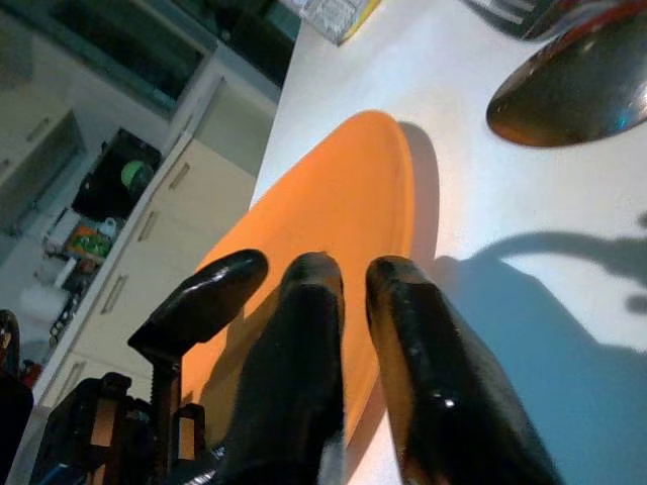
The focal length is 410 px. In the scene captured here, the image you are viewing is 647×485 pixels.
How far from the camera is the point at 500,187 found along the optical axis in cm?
13.6

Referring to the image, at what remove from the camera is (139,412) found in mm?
179

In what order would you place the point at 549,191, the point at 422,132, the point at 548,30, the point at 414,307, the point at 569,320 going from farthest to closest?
the point at 422,132 → the point at 548,30 → the point at 549,191 → the point at 569,320 → the point at 414,307

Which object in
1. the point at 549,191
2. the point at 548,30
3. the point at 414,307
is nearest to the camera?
the point at 414,307

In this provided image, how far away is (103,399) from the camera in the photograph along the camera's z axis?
166 mm

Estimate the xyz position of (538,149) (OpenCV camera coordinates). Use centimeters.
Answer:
(7.0, -2.9, 13.1)

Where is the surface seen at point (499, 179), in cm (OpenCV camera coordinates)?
(6.0, -2.0, 13.9)

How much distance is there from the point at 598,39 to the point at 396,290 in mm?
112

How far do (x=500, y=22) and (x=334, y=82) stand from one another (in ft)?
0.65

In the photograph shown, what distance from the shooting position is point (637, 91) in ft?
0.36

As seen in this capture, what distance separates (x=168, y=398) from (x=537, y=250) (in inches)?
6.51

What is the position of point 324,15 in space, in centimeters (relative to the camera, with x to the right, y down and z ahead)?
(0.1, -20.9, 38.1)

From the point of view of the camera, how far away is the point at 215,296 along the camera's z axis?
0.593 feet

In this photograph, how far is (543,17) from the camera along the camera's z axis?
157 mm

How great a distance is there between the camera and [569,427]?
0.282 feet

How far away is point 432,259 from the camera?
145 millimetres

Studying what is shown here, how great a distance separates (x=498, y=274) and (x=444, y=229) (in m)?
0.03

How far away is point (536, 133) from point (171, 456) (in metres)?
0.18

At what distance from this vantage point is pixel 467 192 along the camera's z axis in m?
0.15

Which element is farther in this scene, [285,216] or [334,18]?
[334,18]

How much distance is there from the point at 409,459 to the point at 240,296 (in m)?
0.13

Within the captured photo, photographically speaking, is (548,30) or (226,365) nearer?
(548,30)

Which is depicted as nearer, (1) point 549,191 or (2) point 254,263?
(1) point 549,191
